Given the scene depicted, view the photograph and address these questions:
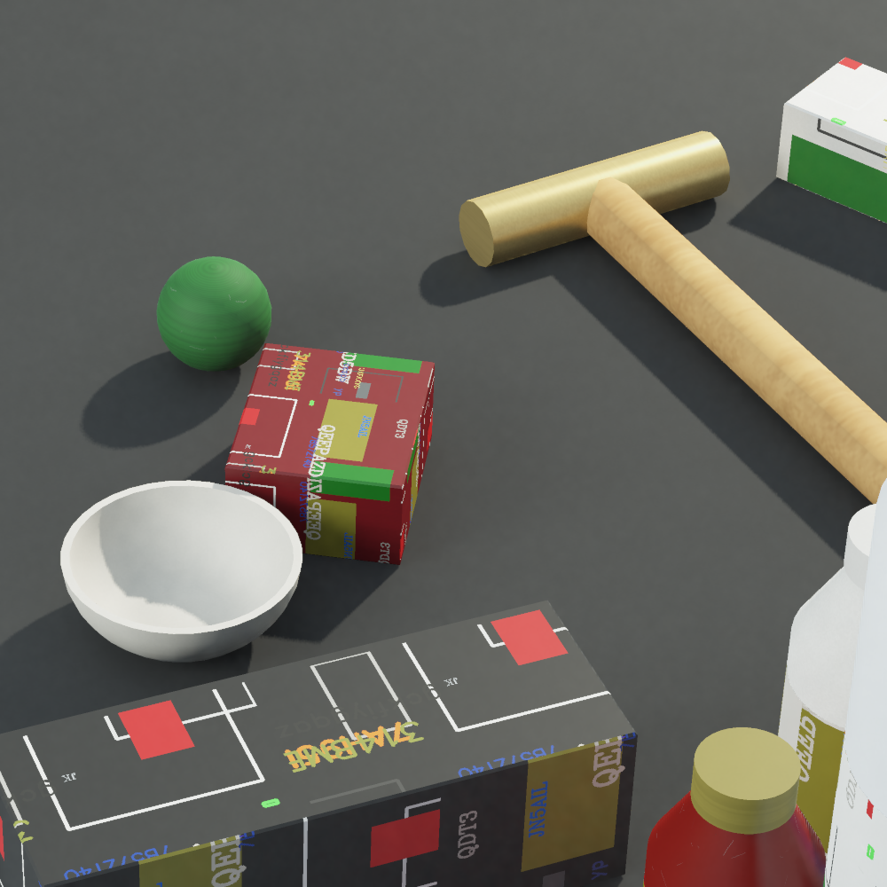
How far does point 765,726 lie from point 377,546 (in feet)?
0.504

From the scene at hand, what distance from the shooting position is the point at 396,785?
1073mm

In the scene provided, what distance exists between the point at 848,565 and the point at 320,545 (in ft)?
0.826

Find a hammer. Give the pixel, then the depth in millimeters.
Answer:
(684,282), 1355 millimeters

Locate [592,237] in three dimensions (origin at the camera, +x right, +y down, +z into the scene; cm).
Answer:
(5.9, -8.1, 140.2)

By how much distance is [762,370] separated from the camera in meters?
1.317

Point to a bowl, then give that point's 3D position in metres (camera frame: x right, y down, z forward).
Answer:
[181,569], at (-0.091, 0.044, 1.238)

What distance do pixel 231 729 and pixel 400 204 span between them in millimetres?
390

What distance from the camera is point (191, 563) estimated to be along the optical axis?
1.238 m

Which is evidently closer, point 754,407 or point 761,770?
point 761,770

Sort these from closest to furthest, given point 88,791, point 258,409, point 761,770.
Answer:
point 761,770 → point 88,791 → point 258,409

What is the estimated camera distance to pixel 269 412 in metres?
1.259

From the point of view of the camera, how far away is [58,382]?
1328 mm

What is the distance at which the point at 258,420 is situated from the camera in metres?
1.256

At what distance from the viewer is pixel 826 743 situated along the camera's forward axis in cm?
107.7

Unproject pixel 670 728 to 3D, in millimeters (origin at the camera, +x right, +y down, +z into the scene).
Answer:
(75, 95, 1188)

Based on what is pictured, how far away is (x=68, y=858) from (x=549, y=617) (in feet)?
0.601

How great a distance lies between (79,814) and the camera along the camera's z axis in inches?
41.65

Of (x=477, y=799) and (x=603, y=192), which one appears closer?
(x=477, y=799)
